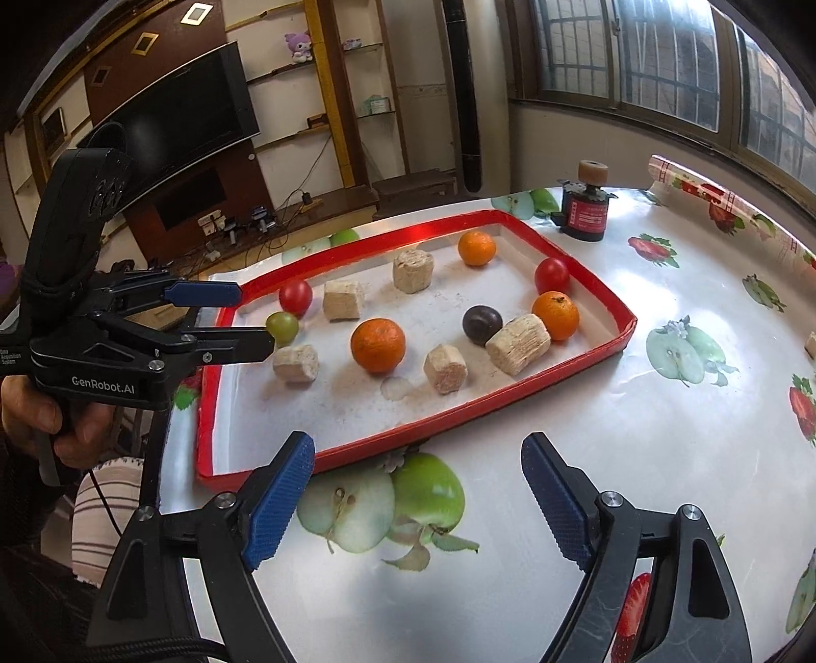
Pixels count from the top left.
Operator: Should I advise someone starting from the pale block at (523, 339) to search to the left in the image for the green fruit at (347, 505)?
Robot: yes
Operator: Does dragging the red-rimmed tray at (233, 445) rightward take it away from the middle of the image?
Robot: no
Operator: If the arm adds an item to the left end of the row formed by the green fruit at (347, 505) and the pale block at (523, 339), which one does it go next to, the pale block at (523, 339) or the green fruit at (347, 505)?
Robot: the green fruit
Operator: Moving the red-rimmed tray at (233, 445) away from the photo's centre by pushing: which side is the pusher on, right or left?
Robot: right
